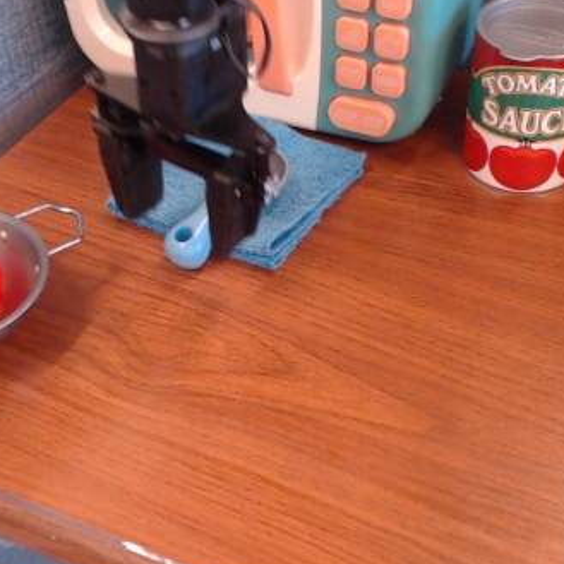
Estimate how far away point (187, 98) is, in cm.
43.8
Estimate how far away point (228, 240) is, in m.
0.475
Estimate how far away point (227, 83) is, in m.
0.458
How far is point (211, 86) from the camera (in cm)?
44.9
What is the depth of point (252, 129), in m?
0.447
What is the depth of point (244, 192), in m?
0.459
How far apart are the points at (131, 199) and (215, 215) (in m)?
0.058
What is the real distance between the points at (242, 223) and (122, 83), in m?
0.083
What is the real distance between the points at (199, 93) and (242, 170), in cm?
3.7
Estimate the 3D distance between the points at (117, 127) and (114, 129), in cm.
0.2
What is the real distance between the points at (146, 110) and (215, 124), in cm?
3.2
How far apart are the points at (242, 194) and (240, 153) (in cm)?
1.8
